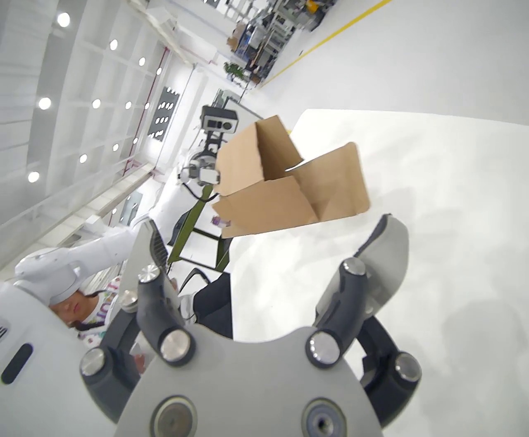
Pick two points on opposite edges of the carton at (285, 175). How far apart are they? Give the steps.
True size ~ 15.4 cm
Opposite edges: (274, 116), (295, 227)
Apparent size = sqrt((295 - 274)**2 + (227 - 116)**2) = 113 px
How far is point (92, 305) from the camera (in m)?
0.825
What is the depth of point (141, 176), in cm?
607.9
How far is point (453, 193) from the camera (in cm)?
18.2
